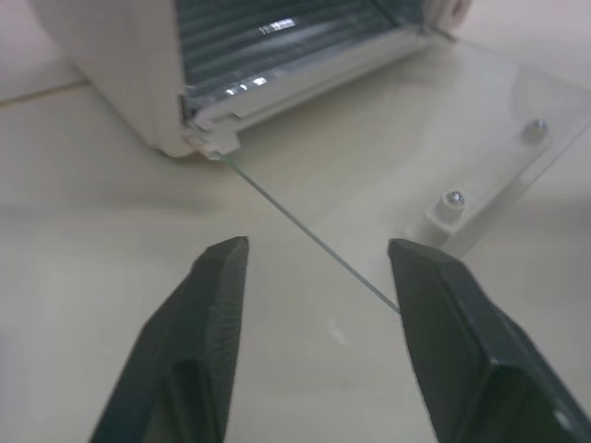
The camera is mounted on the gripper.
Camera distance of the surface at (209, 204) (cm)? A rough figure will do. Maybe 20 centimeters.
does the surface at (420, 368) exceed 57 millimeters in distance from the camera yes
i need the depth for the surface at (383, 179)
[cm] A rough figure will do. It's 22 centimeters away.
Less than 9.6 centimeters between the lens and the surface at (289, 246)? no
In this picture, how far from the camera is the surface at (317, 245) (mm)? Roughly 192 millimeters.
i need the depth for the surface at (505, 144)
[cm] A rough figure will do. Close to 24 centimeters.
